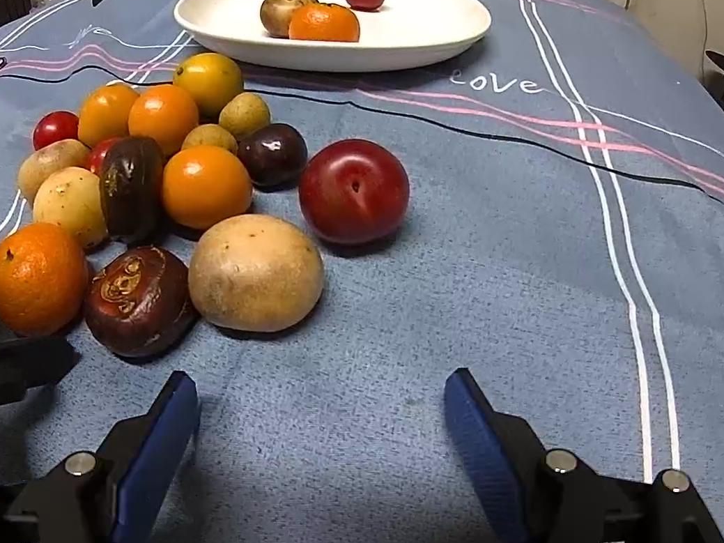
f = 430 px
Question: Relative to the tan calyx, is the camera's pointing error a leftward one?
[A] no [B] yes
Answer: [A]

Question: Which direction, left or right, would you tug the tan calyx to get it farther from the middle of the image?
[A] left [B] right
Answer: [A]

